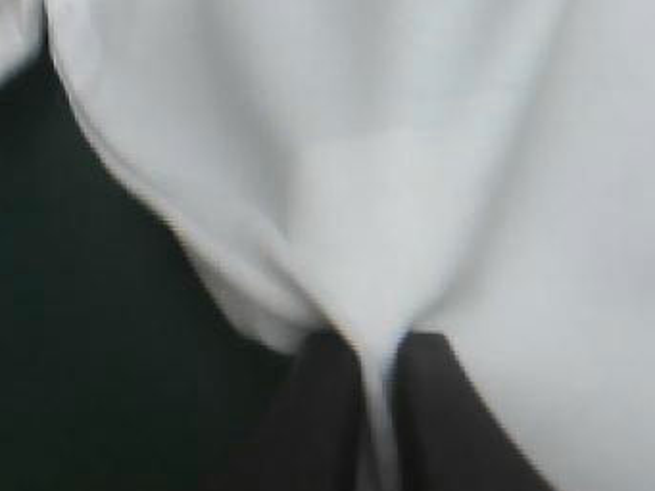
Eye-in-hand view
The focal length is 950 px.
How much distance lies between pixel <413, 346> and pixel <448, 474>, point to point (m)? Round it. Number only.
0.03
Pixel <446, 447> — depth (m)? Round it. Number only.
0.09
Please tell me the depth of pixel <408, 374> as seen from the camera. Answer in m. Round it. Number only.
0.10
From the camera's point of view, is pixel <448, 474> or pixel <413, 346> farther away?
pixel <413, 346>
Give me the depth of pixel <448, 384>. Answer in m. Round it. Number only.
0.10
